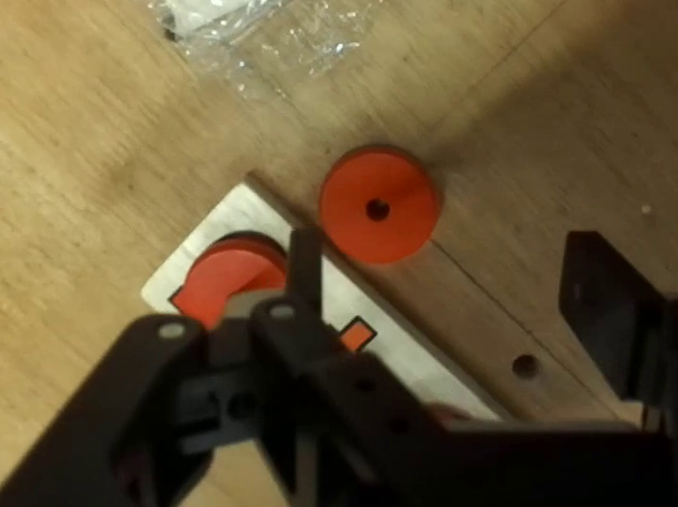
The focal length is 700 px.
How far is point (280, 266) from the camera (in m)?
0.214
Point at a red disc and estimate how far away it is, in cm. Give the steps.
Position in the image: (242, 263)
Edges: (177, 307), (277, 248)
Span in pixels = √((277 - 177)² + (307 - 248)²) = 116 px
True span ≈ 3.7 cm
Distance = focal length · true span / span in pixels = 700 · 3.7 / 116 = 22.3 cm
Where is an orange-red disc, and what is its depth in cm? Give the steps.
Position in the image: (377, 192)
Edges: (336, 163), (420, 247)
Span in pixels = √((420 - 336)² + (247 - 163)²) = 119 px
True span ≈ 3.7 cm
Distance = focal length · true span / span in pixels = 700 · 3.7 / 119 = 21.8 cm
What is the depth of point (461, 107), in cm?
21.6
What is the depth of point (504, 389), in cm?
23.5
